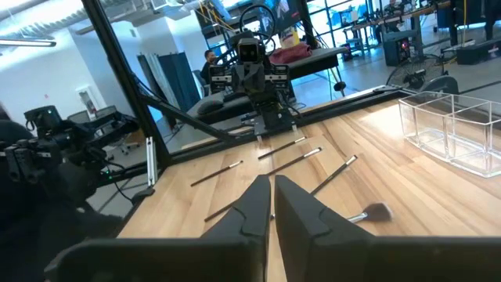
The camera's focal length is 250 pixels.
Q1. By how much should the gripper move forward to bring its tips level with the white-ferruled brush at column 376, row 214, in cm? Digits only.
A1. 18.6

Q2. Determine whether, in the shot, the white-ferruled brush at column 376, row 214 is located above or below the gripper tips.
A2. below

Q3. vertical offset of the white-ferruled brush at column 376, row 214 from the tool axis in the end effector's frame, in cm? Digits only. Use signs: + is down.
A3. 15.3

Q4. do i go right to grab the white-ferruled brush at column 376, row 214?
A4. yes

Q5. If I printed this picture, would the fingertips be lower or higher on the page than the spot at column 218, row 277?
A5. higher

